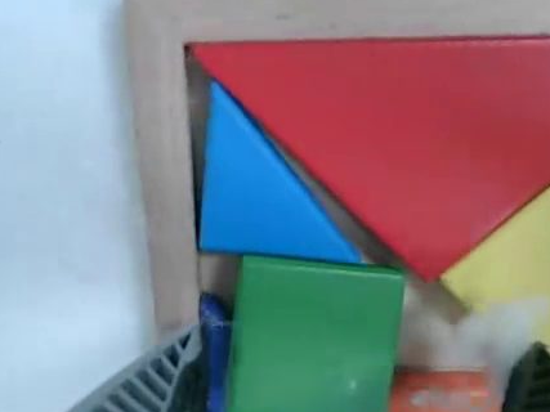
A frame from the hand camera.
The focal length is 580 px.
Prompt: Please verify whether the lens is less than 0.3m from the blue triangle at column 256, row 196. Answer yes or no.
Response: Yes

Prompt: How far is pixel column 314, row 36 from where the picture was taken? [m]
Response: Close to 0.112m.

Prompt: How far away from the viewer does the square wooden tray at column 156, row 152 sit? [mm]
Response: 122mm from the camera.

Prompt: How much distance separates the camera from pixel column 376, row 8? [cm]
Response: About 11.5cm from the camera.

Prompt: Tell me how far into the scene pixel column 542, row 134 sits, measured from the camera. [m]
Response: Depth: 0.119m.

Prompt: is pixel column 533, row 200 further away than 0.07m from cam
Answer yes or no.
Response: Yes

